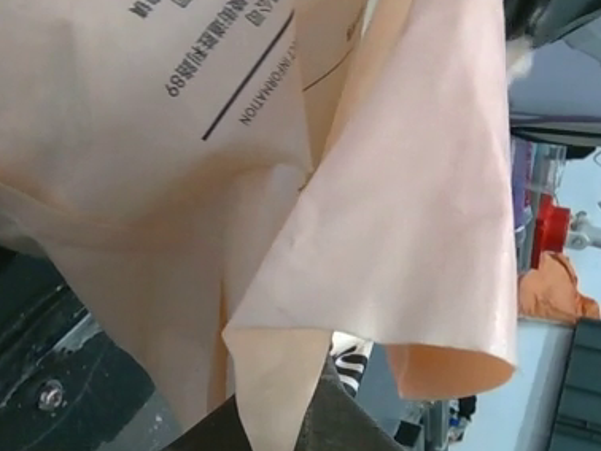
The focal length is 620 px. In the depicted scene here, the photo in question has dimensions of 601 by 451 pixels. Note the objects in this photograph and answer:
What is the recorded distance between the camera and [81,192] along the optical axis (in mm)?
148

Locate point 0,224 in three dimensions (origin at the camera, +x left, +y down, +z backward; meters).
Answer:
(0.075, 0.000, -0.158)

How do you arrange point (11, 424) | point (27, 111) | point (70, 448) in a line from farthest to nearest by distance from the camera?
1. point (70, 448)
2. point (11, 424)
3. point (27, 111)

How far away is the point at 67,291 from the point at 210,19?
0.13 metres

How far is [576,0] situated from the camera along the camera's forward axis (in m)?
0.27

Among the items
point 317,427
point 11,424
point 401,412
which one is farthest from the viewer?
point 401,412

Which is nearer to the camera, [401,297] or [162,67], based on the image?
[401,297]

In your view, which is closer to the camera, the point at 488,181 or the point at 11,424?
the point at 488,181

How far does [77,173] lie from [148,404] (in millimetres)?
172

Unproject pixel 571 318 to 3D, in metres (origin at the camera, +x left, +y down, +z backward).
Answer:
(-1.026, 0.352, -2.292)

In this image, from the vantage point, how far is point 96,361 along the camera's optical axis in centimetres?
25.1

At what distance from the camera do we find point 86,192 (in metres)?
0.15

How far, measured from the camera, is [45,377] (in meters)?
0.23

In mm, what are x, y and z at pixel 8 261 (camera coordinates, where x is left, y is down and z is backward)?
(97, 12, -209)

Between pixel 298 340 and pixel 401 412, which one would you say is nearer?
pixel 298 340

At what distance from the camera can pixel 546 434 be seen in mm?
1888

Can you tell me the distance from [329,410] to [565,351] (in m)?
2.31

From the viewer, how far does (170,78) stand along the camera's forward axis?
14.5cm

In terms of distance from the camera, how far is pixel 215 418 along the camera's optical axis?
0.09m

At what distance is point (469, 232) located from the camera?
0.10m

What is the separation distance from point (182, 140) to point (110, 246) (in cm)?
3.4

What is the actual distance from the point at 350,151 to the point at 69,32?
77 millimetres
